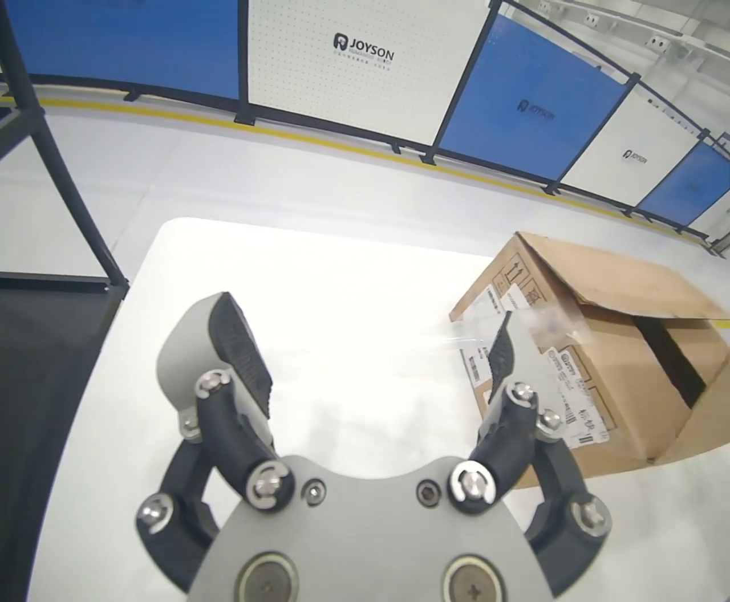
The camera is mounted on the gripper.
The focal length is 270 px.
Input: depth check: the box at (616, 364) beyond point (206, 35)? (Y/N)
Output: N.
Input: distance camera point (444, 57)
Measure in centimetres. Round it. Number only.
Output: 183
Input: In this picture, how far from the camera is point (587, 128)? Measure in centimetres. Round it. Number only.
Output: 239
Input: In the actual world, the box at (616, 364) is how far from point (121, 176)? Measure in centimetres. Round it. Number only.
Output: 192
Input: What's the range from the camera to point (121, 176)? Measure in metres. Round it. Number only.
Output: 1.27
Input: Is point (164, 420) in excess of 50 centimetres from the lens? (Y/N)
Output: N.
